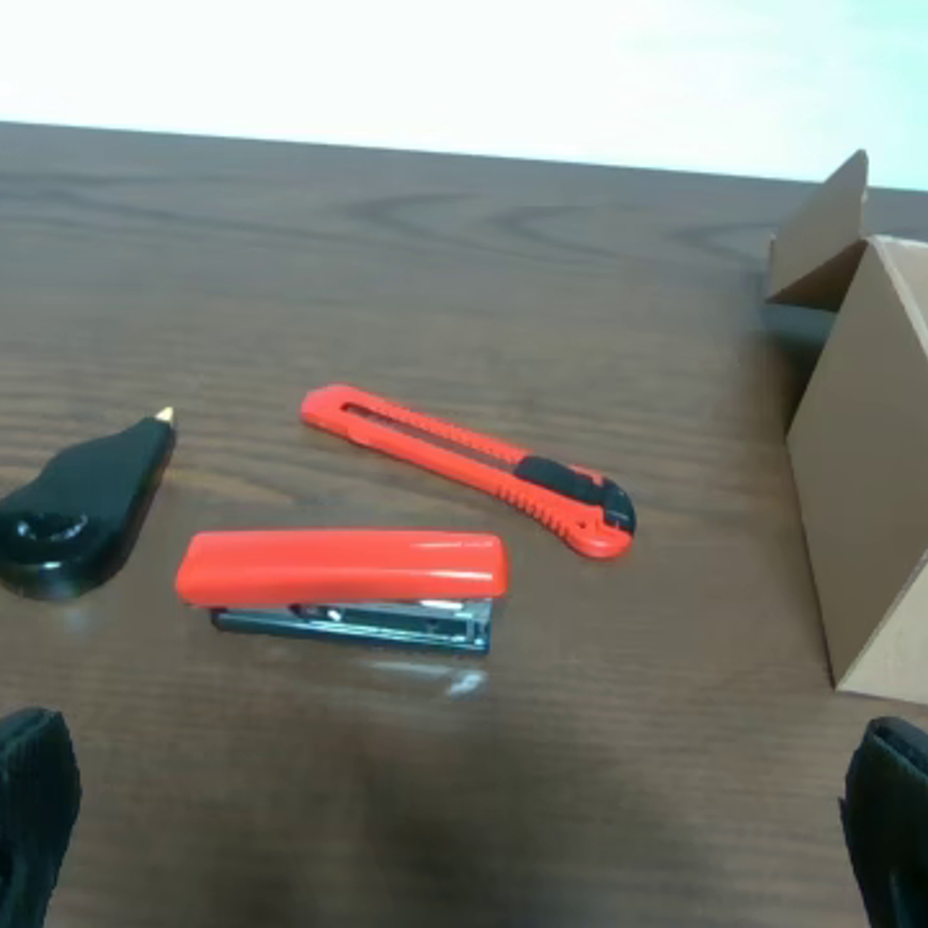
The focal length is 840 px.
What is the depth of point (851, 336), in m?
0.310
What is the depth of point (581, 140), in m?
0.585
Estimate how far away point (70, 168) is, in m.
0.526
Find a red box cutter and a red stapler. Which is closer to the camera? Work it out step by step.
Red box cutter: pixel (563, 493), depth ≈ 32.0 cm
Red stapler: pixel (395, 589), depth ≈ 25.5 cm
Depths: 25.5 < 32.0
Closer: red stapler
